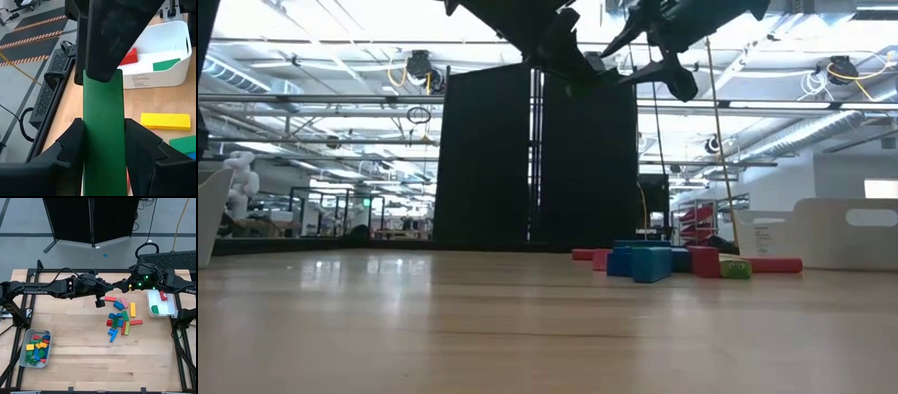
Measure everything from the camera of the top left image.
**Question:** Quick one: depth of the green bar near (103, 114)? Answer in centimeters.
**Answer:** 10.0

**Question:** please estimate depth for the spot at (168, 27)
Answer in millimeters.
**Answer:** 448

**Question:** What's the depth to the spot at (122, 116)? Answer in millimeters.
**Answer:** 100

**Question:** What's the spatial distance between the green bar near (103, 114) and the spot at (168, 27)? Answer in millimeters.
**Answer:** 429

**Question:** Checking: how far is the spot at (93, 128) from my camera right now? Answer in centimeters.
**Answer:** 9.7

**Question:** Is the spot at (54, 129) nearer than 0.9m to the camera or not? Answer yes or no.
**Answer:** yes

